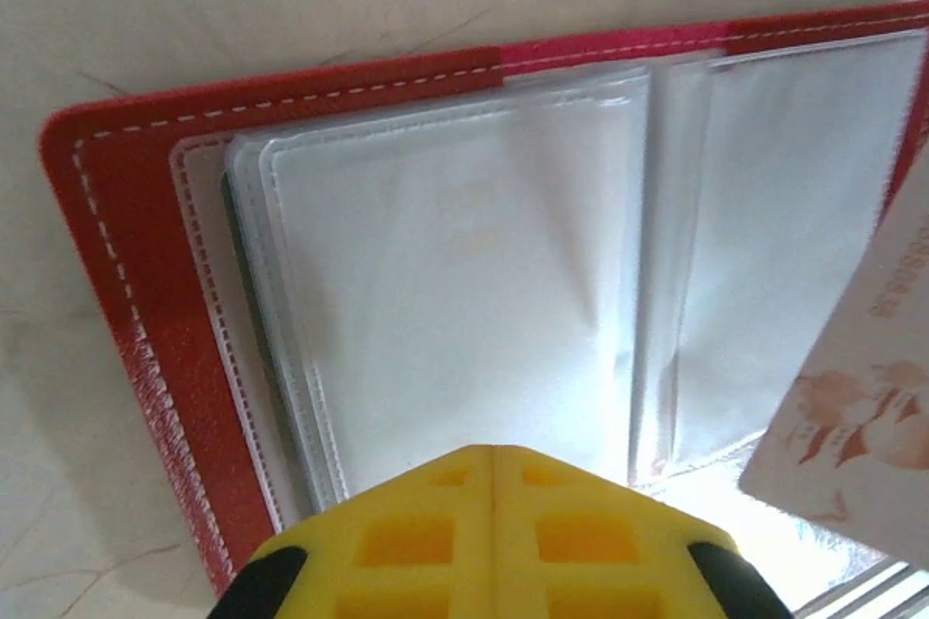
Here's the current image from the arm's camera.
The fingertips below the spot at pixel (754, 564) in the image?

no

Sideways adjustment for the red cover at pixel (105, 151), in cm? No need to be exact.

5 centimetres left

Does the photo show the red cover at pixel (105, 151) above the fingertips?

yes

